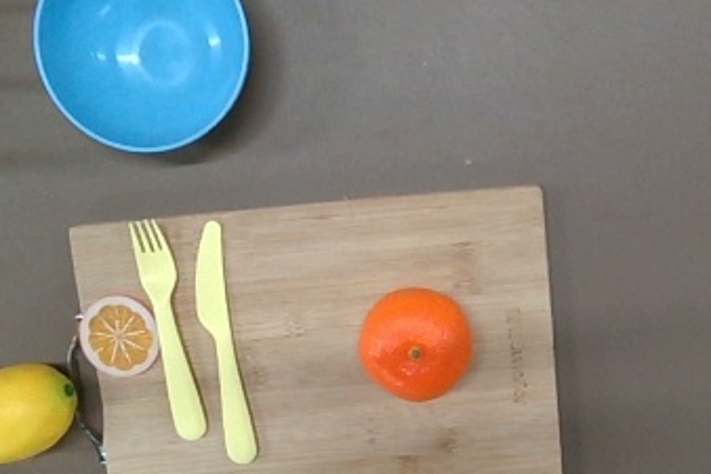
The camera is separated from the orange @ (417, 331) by 52.0 centimeters.
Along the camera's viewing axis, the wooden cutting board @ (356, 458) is 58.9 centimeters out.
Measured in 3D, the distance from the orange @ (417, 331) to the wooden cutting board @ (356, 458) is 12.7 centimeters.
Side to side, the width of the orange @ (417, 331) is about 7.4 centimeters.
